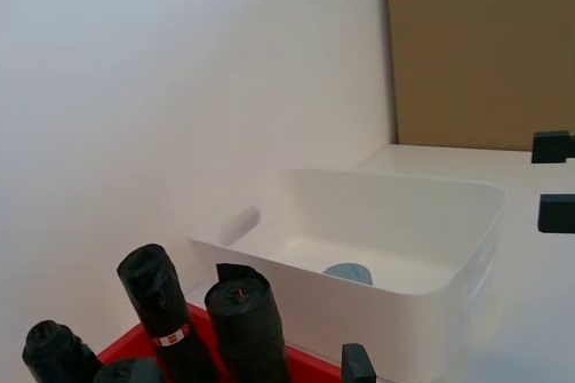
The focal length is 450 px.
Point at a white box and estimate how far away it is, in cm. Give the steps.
Position in the image: (424, 234)
Endpoints: (193, 231), (483, 292)
Span in the image = √((483 - 193)² + (292 - 231)²) = 296 px
Physical span ≈ 30.7 cm
Depth = focal length × physical span / span in the image = 450 × 30.7 / 296 = 46.7 cm
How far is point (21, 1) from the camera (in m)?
0.416
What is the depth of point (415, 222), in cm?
51.5
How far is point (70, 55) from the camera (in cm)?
45.4
